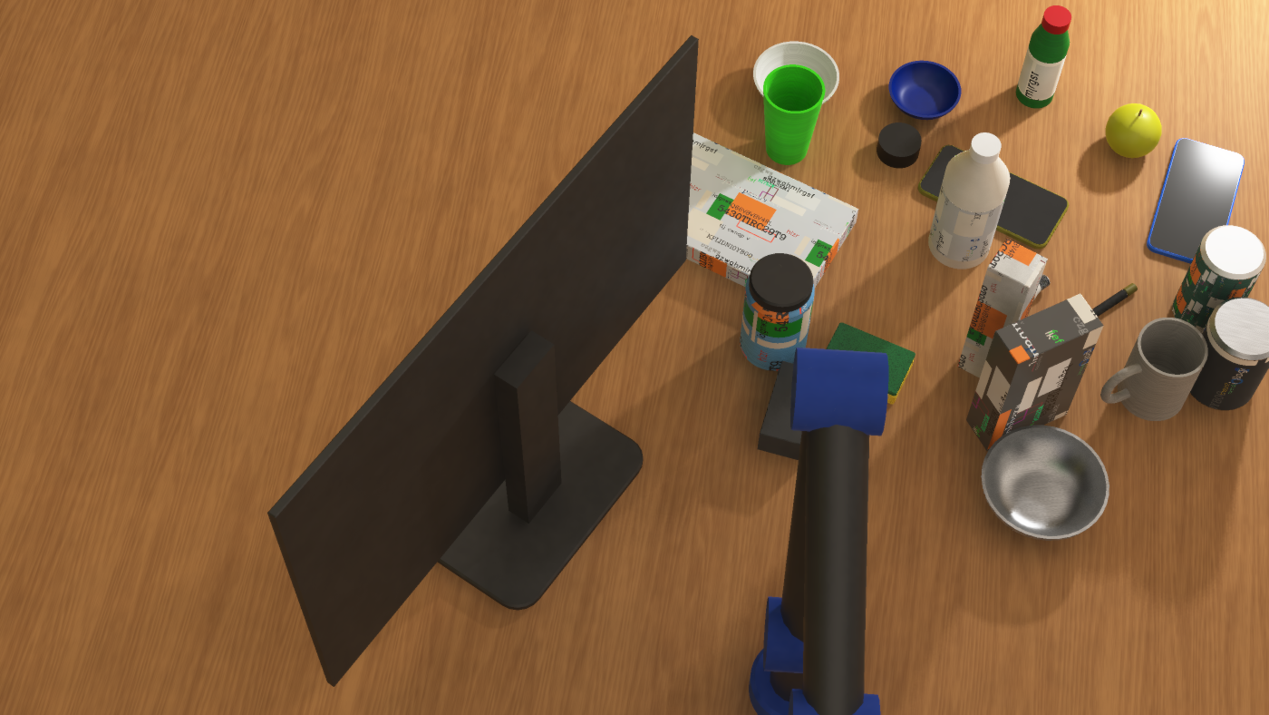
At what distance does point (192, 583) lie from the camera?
6.157 feet

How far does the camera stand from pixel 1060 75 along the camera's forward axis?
2209 mm

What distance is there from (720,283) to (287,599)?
22.26 inches

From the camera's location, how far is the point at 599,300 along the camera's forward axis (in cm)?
182.0

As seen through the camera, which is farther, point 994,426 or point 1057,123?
point 1057,123

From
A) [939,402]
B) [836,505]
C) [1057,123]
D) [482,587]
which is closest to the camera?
[836,505]

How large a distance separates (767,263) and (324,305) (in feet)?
1.573

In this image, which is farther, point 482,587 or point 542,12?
point 542,12

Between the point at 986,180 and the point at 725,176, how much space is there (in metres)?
0.297

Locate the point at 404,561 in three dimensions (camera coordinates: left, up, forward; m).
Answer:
(0.207, -0.184, 1.733)

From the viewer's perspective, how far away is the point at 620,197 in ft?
5.651

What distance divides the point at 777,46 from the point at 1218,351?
0.613m

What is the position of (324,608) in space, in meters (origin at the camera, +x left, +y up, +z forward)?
(0.263, -0.212, 1.624)

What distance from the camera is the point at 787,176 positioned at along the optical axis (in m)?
2.100

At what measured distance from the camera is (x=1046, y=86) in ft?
7.056

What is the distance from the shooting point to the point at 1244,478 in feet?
6.384

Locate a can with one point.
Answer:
(1219, 273)

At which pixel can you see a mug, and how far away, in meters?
(1154, 386), 1.925 meters

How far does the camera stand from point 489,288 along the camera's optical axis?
156.9 centimetres
